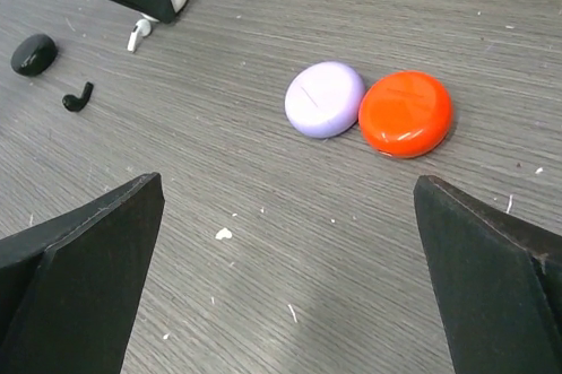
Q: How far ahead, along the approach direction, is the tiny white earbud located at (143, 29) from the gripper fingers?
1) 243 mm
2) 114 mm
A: 1)
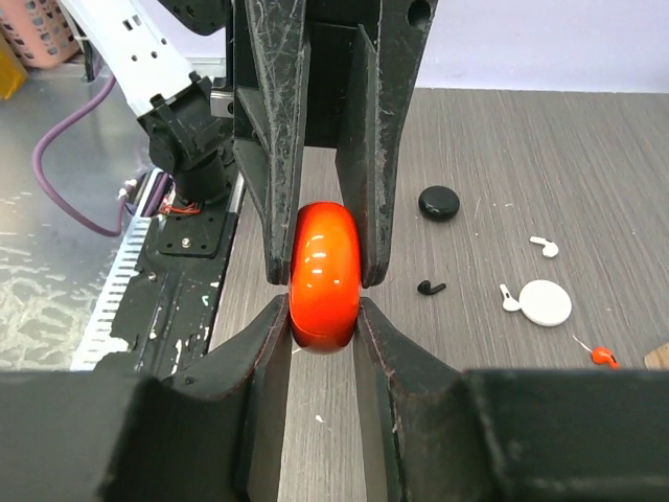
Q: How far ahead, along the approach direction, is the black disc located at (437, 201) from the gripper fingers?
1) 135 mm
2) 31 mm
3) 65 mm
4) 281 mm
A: 4)
